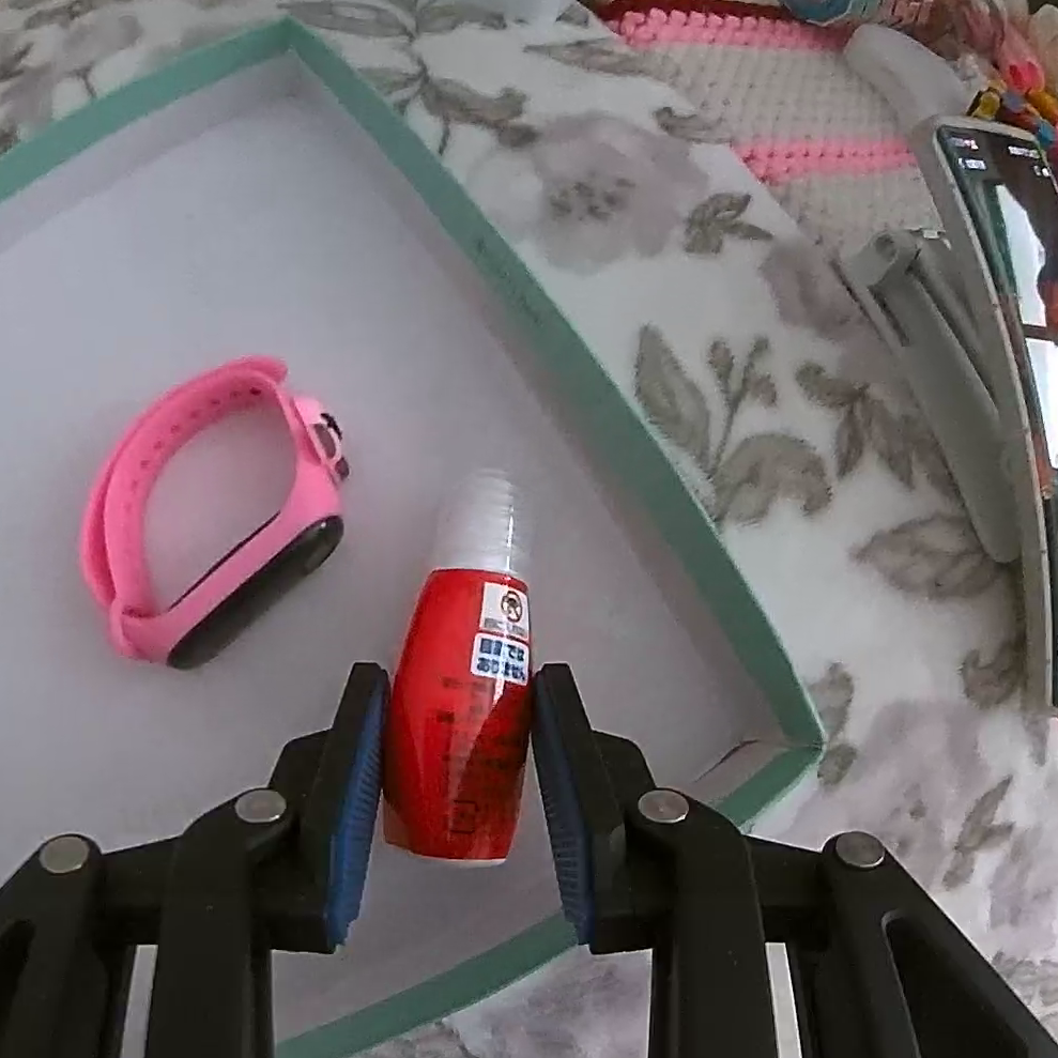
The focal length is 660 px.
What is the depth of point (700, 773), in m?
0.13
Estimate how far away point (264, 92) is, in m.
0.17
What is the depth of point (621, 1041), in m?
0.11
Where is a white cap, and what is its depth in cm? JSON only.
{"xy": [485, 531], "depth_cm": 12.6}
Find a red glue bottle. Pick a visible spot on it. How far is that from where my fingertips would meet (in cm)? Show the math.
Where the fingertips would meet: pixel (458, 691), depth ≈ 12.9 cm
Red glue bottle: pixel (455, 744), depth ≈ 10.3 cm
Forward = object depth - fingertip depth = 10.3 - 12.9 = -2.6 cm
Right of the fingertips ≈ -0.1 cm
Down from the fingertips ≈ 0.2 cm
Straight-line distance = √(forward² + right² + down²) = √((-2.6)² + (-0.1)² + 0.2²) = 2.6 cm
